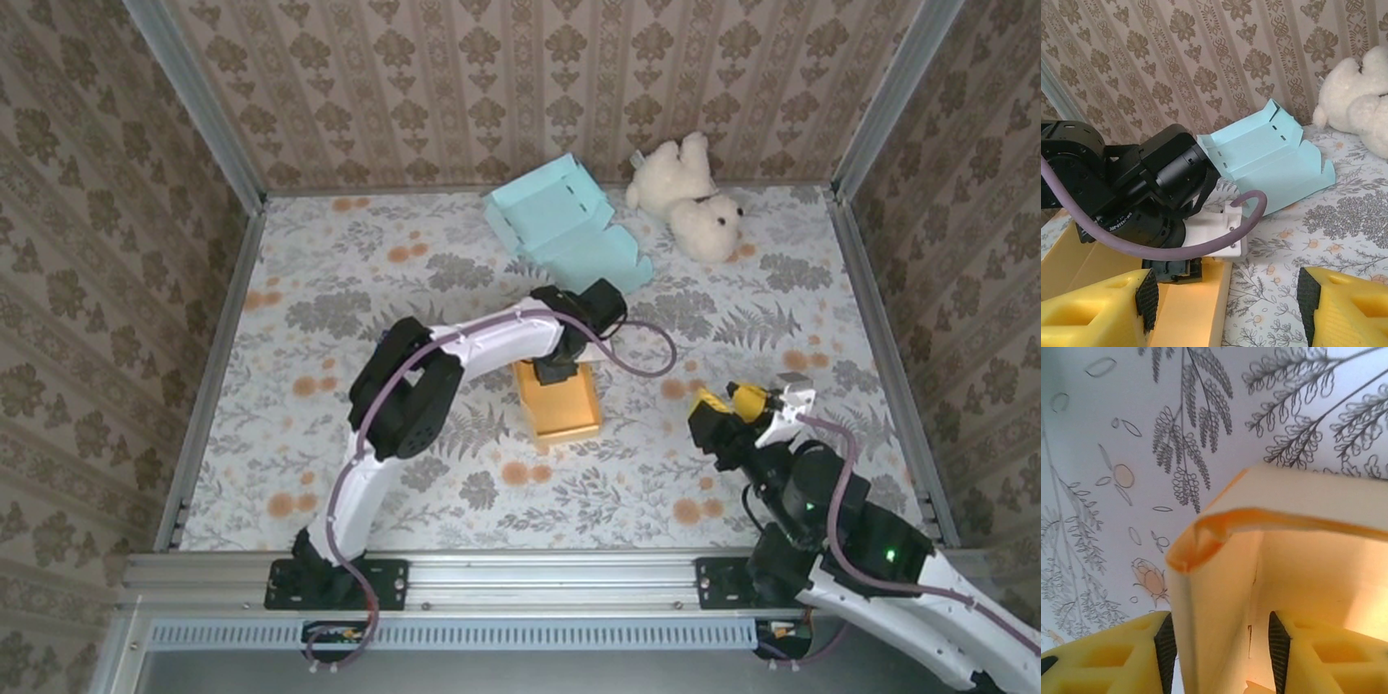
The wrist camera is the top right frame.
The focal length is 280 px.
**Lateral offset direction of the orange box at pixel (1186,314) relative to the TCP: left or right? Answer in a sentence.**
For alignment with the orange box at pixel (1186,314), the direction of travel is left.

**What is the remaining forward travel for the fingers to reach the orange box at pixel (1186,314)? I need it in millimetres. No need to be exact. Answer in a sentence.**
The axial distance from the jaws to the orange box at pixel (1186,314) is 183 mm.

